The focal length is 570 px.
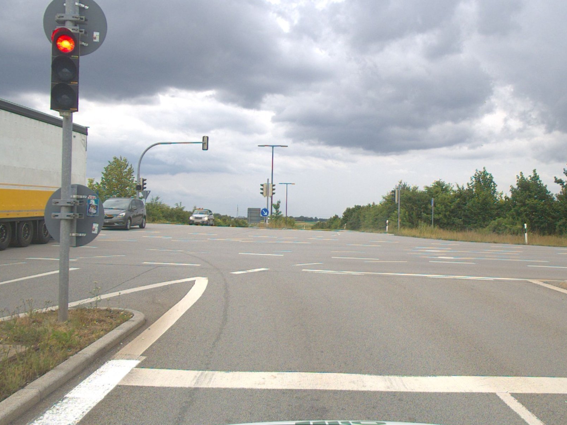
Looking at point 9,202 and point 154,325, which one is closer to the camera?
point 154,325

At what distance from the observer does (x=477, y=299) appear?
10.0 metres

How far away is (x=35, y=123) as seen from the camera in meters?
18.0

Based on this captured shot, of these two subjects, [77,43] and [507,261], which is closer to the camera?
[77,43]

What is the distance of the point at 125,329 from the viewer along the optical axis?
655 centimetres

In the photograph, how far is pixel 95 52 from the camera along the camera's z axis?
726 centimetres

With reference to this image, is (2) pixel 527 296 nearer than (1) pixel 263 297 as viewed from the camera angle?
No

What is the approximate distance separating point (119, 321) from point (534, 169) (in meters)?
42.6

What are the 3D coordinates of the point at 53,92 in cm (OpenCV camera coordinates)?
(-261, -131, 664)

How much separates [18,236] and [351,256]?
10.1 m

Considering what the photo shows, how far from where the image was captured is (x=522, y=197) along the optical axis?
1714 inches

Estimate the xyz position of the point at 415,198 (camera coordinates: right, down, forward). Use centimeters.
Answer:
(1126, -117, 4828)

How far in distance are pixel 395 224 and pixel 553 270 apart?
3291cm

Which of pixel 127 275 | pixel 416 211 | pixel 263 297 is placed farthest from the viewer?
pixel 416 211

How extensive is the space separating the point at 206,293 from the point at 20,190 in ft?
32.6

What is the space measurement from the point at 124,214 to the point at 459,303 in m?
23.4

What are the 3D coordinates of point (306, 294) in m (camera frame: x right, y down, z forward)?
(0.41, 1.40, 10.24)

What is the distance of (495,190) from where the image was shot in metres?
46.5

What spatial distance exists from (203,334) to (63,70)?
3.40 meters

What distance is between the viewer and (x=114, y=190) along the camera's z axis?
4940 cm

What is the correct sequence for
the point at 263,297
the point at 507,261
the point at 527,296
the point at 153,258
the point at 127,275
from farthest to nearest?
the point at 507,261
the point at 153,258
the point at 127,275
the point at 527,296
the point at 263,297

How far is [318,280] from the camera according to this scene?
12210 millimetres

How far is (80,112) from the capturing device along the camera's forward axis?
6883mm
